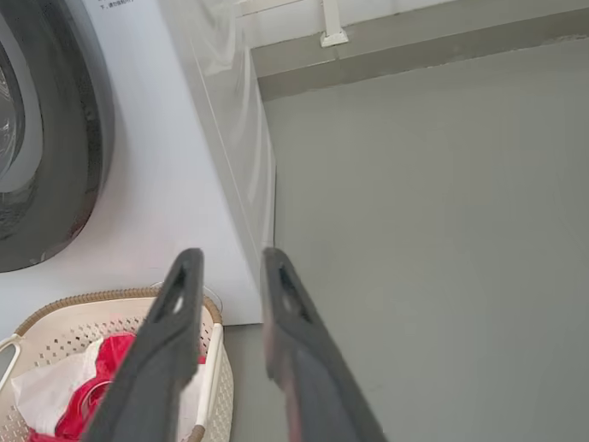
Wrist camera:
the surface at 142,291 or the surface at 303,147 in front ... the surface at 142,291
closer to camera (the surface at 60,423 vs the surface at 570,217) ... the surface at 60,423
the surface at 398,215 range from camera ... 81 centimetres
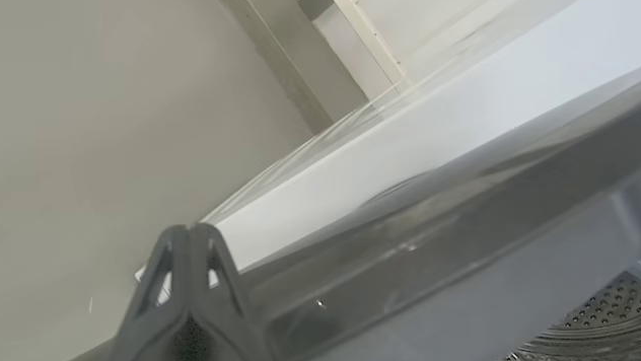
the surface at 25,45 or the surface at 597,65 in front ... the surface at 597,65
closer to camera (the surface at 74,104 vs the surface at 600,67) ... the surface at 600,67
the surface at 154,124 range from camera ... 99 centimetres
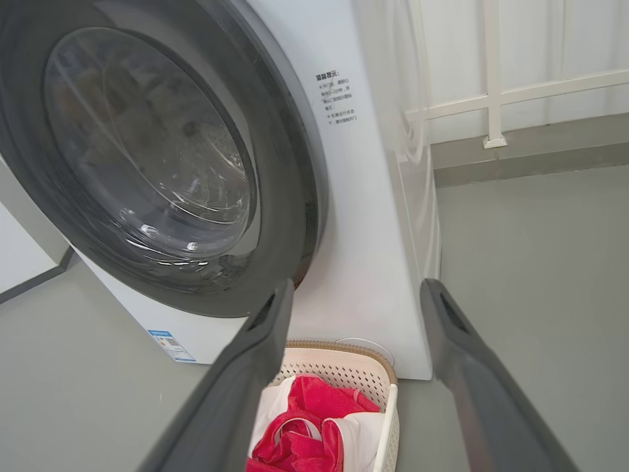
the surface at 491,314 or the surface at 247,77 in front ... the surface at 247,77
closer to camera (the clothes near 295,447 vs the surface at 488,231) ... the clothes near 295,447
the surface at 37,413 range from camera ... 89 centimetres
